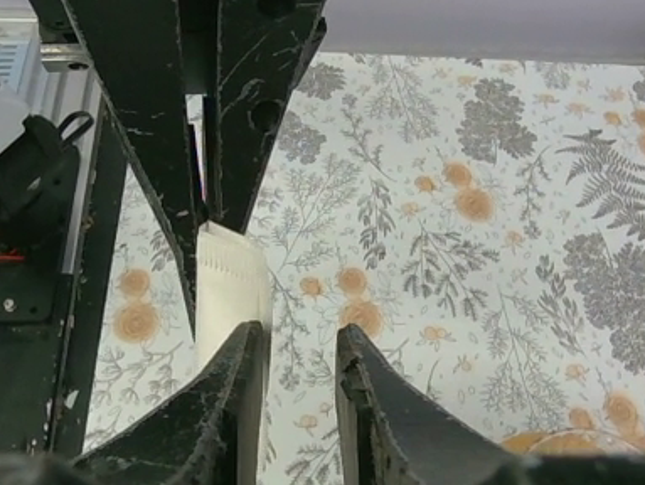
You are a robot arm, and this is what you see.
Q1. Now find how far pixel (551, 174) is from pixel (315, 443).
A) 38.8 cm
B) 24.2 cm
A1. A

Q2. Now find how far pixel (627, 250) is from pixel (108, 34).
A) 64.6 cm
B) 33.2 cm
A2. A

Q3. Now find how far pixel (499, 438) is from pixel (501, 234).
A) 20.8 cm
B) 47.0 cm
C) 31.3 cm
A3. A

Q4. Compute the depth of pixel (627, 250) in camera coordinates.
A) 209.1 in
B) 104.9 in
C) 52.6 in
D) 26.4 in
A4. D

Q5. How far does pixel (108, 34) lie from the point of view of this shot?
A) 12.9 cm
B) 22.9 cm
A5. A

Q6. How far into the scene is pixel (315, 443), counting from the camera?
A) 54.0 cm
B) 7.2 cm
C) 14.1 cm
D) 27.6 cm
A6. A

